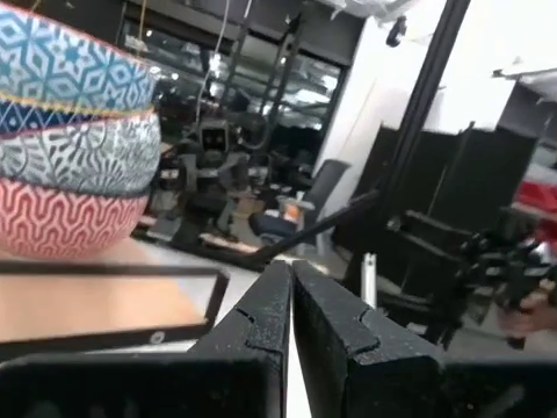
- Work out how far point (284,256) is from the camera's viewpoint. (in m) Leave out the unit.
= 0.849
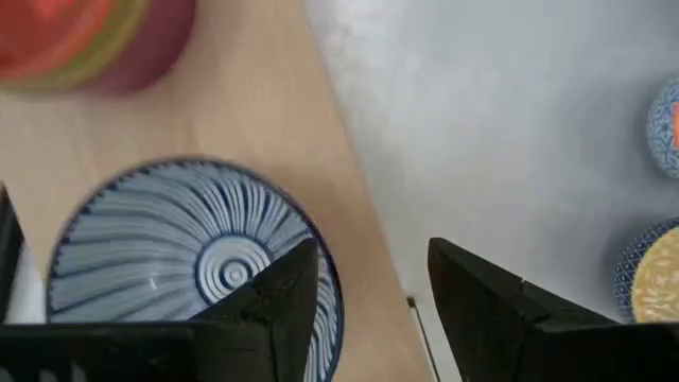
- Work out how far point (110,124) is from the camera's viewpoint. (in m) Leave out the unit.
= 0.187
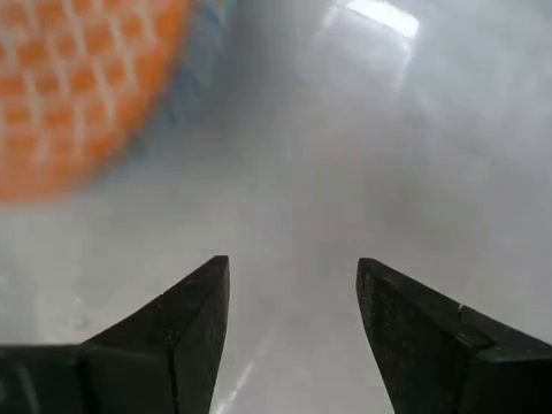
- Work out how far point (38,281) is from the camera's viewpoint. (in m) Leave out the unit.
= 0.173
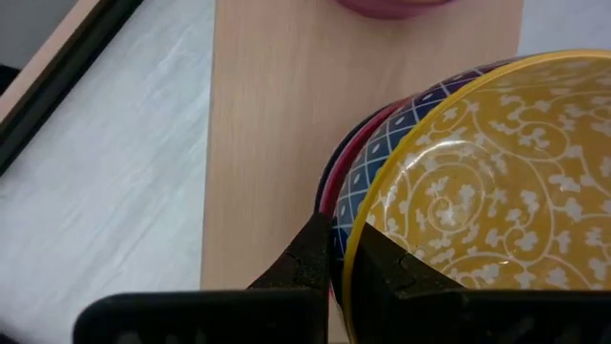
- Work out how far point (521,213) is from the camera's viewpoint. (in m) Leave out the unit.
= 0.132
